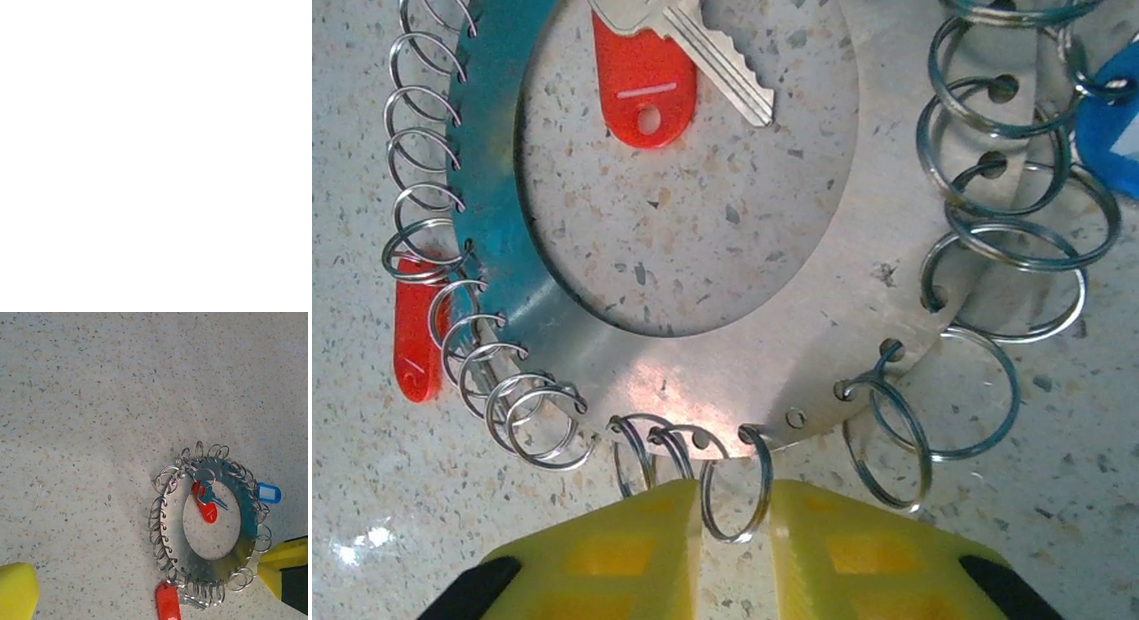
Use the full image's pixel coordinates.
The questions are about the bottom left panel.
Distance from the fingertips to the blue tag at <269, 492>: 0.308 m.
